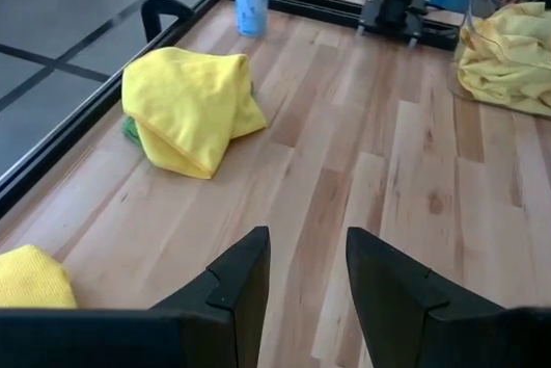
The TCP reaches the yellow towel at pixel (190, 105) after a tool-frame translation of twelve centimetres left, one centimetre up and thirty-three centimetres forward.
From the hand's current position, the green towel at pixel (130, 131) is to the left.
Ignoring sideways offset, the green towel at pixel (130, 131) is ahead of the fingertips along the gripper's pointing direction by thirty-three centimetres.
